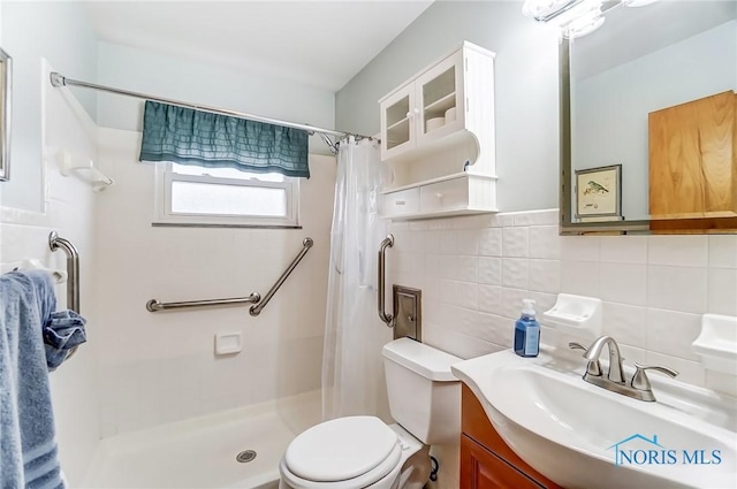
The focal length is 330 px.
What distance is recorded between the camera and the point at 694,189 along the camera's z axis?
759 millimetres

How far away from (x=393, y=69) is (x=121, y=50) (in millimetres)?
1543

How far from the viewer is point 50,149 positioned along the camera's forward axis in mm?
1176

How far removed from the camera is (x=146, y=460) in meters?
1.70

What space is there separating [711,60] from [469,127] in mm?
610

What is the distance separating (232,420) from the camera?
2033 mm

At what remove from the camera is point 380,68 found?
6.37ft

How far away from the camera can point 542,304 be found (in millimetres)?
1067

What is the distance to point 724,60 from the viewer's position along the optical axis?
2.39 feet

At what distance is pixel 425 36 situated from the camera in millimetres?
1602

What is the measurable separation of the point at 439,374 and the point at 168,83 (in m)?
2.20

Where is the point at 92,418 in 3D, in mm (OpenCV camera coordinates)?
(-1388, 875, 1636)

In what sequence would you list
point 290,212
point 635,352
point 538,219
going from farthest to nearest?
point 290,212, point 538,219, point 635,352

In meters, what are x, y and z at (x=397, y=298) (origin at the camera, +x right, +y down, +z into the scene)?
(0.16, 0.29, 1.75)

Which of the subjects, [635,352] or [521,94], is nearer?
[635,352]

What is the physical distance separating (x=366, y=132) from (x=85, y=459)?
2.20m

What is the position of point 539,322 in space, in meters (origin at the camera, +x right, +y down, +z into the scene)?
(0.56, 0.26, 1.07)

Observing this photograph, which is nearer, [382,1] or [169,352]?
[382,1]

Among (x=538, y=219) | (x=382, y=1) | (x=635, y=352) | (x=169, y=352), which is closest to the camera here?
(x=635, y=352)

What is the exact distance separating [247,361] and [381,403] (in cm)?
93

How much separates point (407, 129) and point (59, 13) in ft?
4.81

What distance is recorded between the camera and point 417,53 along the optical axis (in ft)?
5.43

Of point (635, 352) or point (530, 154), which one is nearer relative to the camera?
point (635, 352)
